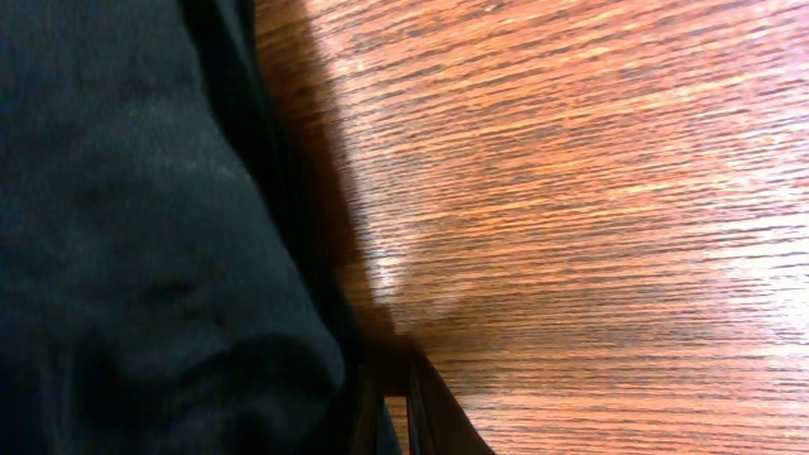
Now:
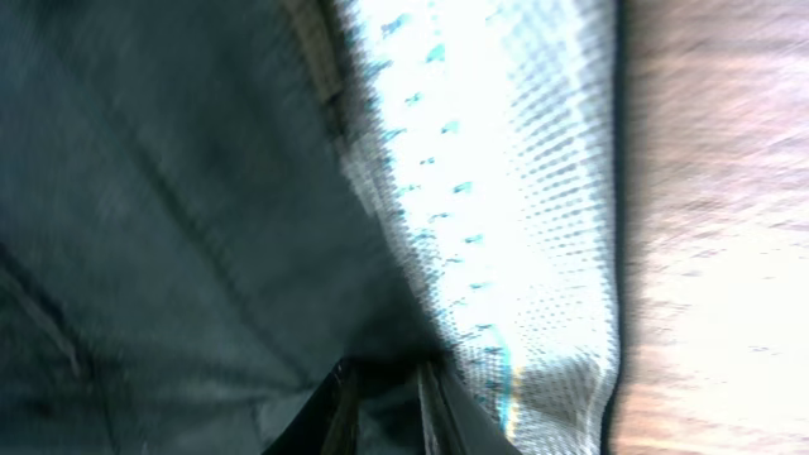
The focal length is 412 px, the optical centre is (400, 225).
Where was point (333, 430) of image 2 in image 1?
on the gripper
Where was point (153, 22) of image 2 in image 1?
out of view
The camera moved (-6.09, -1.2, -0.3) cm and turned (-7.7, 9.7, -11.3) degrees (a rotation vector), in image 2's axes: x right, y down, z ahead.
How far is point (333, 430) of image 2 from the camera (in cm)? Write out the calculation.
Same point in image 1: it moves with the camera, so can't triangulate
Estimated depth ≈ 6.2 cm
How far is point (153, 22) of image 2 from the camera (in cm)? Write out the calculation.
Same point in image 1: out of view, so can't triangulate
Estimated depth ≈ 8.0 cm
